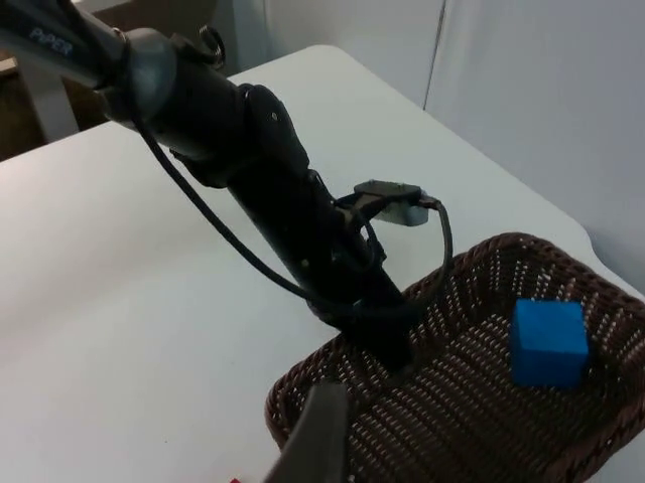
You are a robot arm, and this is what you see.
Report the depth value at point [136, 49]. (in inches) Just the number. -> 12.8
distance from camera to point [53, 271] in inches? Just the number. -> 25.1
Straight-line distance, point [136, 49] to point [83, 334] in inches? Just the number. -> 13.6
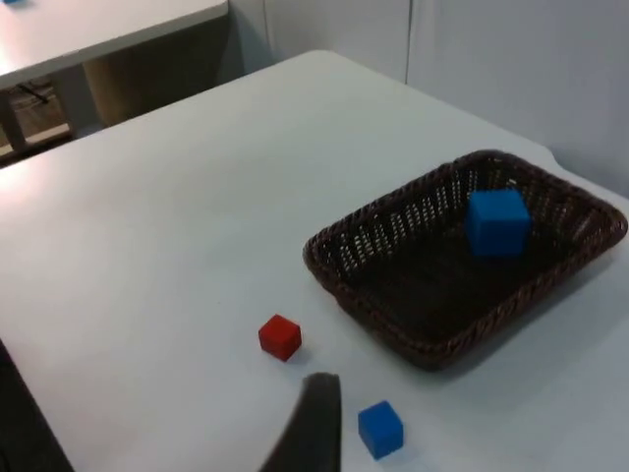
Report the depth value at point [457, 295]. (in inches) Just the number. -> 23.9
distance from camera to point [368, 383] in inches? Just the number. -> 21.5
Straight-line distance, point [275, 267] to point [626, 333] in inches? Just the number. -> 14.1
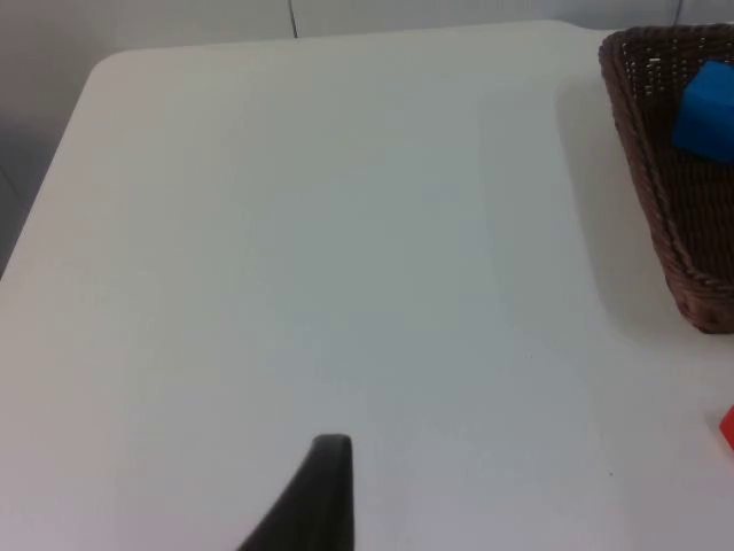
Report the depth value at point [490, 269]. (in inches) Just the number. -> 20.6
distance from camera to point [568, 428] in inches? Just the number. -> 17.1
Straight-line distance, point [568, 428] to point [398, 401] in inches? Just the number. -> 4.2
